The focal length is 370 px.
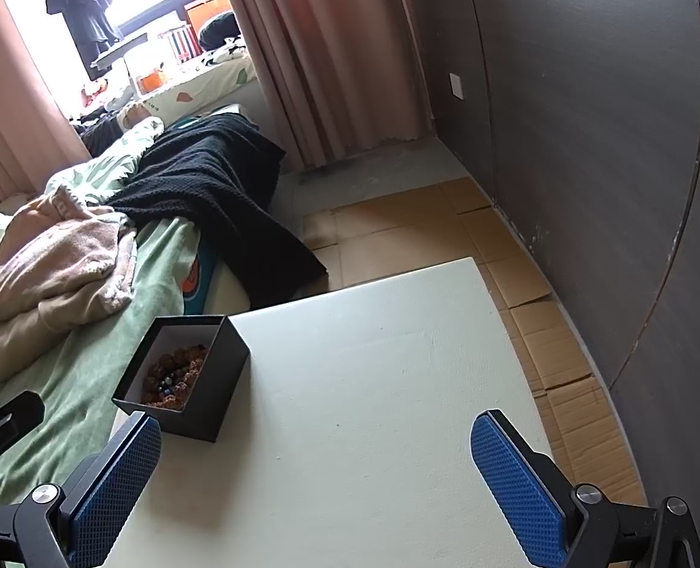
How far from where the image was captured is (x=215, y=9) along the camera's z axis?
172.6 cm

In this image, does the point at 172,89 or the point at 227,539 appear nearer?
the point at 227,539

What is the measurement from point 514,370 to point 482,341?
4.2 centimetres

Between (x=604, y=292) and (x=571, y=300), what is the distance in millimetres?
165

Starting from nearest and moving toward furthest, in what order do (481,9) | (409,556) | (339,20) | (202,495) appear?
1. (409,556)
2. (202,495)
3. (481,9)
4. (339,20)

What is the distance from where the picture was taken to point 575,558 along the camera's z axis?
0.045 metres

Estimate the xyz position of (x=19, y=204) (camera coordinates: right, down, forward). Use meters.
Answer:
(-1.790, -0.486, 1.406)

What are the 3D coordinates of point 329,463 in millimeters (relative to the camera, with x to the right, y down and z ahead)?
(-15, 145, 277)

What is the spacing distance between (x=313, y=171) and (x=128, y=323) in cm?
135.6

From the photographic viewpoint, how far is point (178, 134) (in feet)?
3.737

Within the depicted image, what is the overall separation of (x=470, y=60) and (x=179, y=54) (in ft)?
6.109

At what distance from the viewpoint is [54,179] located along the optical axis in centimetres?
102.1

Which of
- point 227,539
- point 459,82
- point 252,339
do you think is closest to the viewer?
point 227,539

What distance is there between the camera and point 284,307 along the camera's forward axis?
16.72 inches

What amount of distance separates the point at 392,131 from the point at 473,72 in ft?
2.163

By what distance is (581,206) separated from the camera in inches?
25.44

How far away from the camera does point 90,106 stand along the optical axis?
5.961ft

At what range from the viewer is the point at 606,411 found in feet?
2.006

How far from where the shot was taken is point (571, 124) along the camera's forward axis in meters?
0.585

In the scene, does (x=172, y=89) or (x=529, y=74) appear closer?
(x=529, y=74)

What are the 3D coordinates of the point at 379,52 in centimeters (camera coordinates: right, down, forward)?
(14.2, -95.4, 131.8)

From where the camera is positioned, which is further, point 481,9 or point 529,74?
point 481,9

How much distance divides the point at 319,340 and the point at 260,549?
8.31 inches
